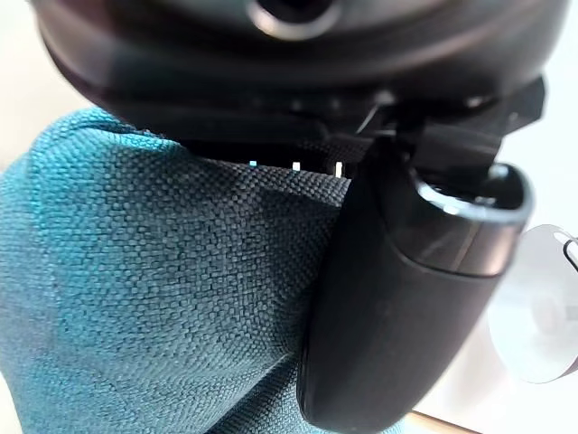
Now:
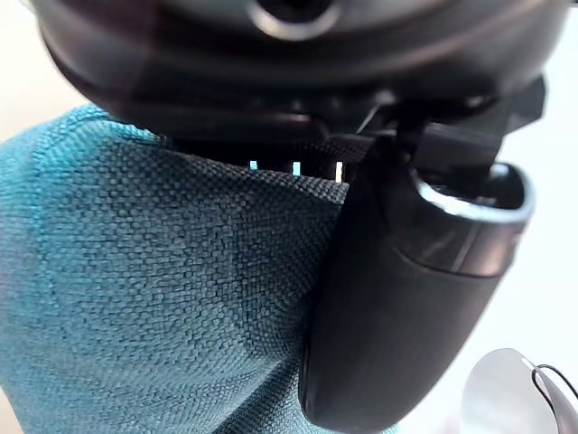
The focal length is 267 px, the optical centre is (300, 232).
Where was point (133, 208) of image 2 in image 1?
moved
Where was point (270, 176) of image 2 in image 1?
moved
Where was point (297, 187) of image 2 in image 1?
moved
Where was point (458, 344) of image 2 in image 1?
on the gripper
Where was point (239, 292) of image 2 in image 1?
moved
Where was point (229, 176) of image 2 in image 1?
moved
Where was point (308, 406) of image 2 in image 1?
on the gripper
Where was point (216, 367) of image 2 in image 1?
moved
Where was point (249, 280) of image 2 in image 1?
moved
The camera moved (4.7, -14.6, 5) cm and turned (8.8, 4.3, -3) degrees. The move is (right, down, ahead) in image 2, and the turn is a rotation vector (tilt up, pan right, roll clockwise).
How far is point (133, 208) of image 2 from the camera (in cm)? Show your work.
Same point in image 1: it moved, so can't triangulate
Estimated depth ~ 5.6 cm
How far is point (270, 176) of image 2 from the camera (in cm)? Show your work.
Same point in image 1: it moved, so can't triangulate
Estimated depth ~ 6.2 cm
